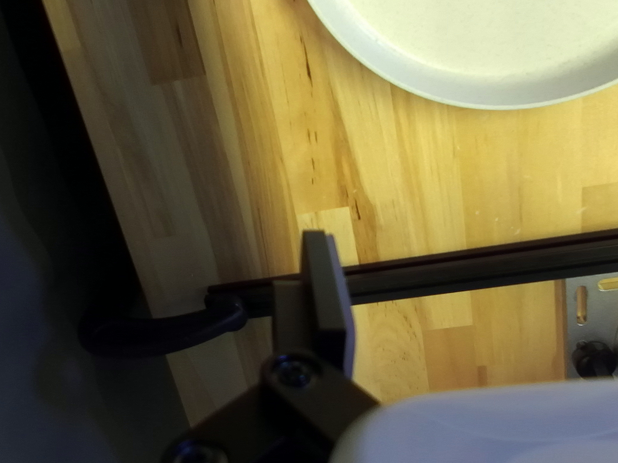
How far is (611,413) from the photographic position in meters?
0.078

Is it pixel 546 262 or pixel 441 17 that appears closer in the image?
pixel 441 17

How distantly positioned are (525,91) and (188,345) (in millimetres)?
257

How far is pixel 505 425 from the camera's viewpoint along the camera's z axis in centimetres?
7.5

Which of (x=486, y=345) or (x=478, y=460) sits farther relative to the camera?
(x=486, y=345)

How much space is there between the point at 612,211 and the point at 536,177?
0.053 metres

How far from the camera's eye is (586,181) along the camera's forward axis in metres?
0.399

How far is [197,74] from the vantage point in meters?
0.376

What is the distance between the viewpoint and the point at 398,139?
39.1 centimetres

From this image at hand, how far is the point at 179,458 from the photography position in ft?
0.298

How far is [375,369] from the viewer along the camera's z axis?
46.7 cm

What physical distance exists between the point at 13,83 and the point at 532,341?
0.432m

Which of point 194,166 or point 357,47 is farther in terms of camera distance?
point 194,166

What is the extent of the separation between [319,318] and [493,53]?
0.295m

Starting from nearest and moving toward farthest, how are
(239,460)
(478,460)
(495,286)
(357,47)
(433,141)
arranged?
(478,460) → (239,460) → (357,47) → (433,141) → (495,286)

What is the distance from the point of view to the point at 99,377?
528 mm

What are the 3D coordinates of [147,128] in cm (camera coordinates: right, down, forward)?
(-10.2, -6.5, 39.2)

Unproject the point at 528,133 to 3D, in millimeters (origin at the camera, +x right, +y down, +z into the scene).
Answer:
(128, -58, 387)

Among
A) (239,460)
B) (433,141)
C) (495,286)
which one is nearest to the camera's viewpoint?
(239,460)

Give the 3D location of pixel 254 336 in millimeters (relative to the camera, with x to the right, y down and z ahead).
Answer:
(-40, 78, 458)

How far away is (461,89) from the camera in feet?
1.202

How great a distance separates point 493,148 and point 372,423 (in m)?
0.339

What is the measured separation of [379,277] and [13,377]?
26.6 cm
